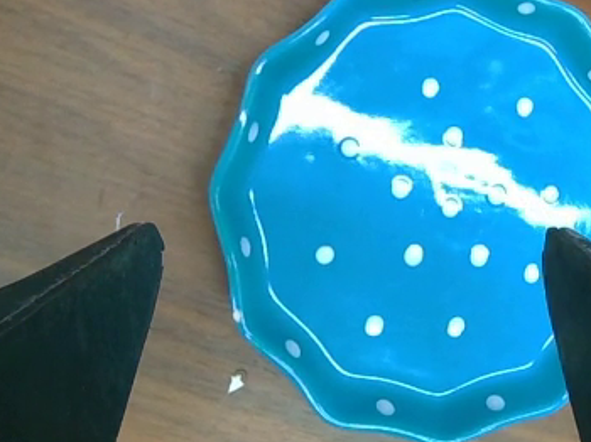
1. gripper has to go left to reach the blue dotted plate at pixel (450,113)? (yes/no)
No
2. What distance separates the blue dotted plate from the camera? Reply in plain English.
It's roughly 0.285m from the lens.
